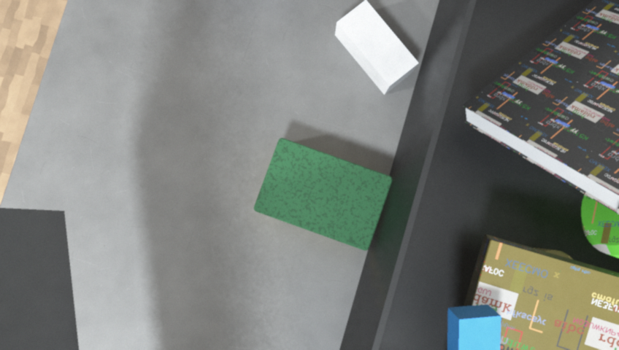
Query: From this vantage point, how far off is the block at [375, 47]? Roughly is fine.
Result: approx. 51 centimetres
Query: From this vantage point, how far off is the sponge at [323, 194]? Roughly is fine.
Result: approx. 49 centimetres
Query: From this vantage point, how far off is the spot at pixel [357, 211]? Roughly is fine.
Result: approx. 49 centimetres
Query: From this vantage point, how far off is the spot at pixel [460, 152]? Roughly is fine.
Result: approx. 53 centimetres
Query: From this vantage point, how far off is the spot at pixel [366, 214]? Roughly is fine.
Result: approx. 49 centimetres
Query: From this vantage point, how far off is the spot at pixel [282, 183]? Roughly is fine.
Result: approx. 49 centimetres
Query: Could you estimate how far the spot at pixel [447, 254] is from the camera? Roughly is fine.
Result: approx. 52 centimetres
Query: What's the camera depth reading for the spot at pixel [189, 297]? Roughly is fine.
Result: approx. 52 centimetres
